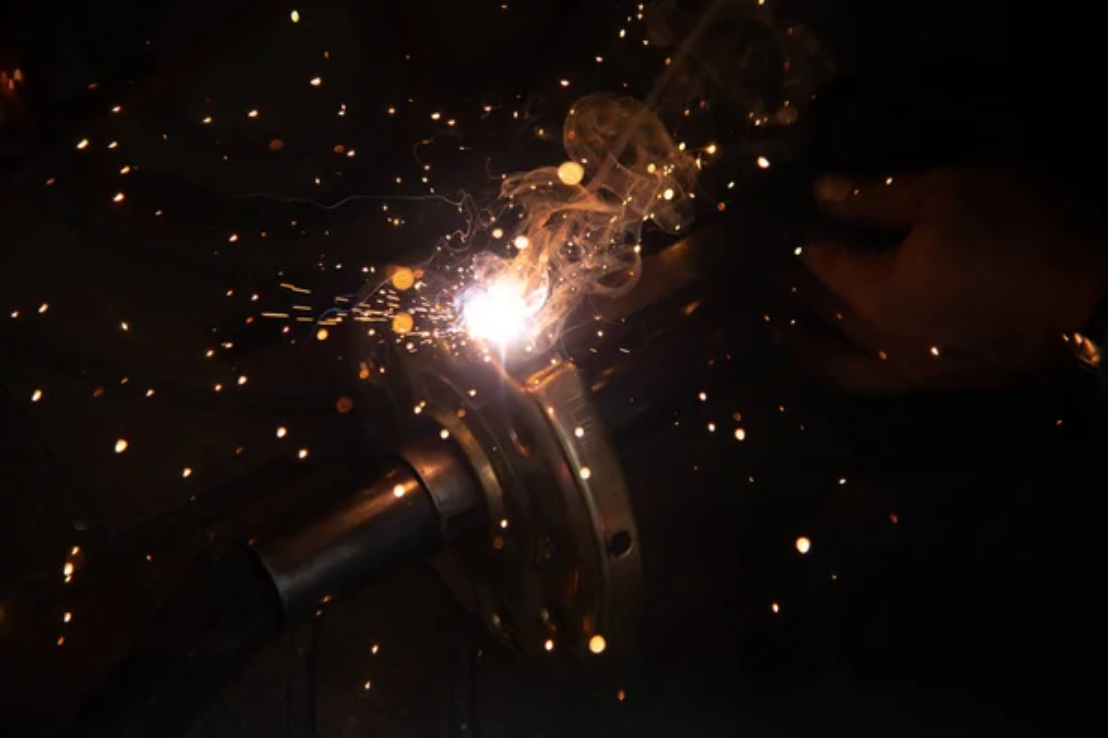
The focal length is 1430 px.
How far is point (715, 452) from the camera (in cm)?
85.5
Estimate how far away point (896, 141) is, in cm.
87.3
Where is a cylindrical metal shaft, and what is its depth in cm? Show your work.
Location: (368, 534)
Edges: (276, 585), (468, 476)
Span in the image = √((468 - 276)² + (585 - 476)²) = 221 px
True span ≈ 10.6 cm
Depth = focal length · true span / span in the image = 1430 · 10.6 / 221 = 68.6 cm
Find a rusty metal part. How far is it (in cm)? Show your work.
Location: (527, 497)
Edges: (442, 345), (604, 648)
Span in the image = √((604 - 442)² + (648 - 345)²) = 344 px
True span ≈ 16.8 cm
Depth = focal length · true span / span in the image = 1430 · 16.8 / 344 = 69.8 cm
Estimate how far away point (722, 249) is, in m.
0.80
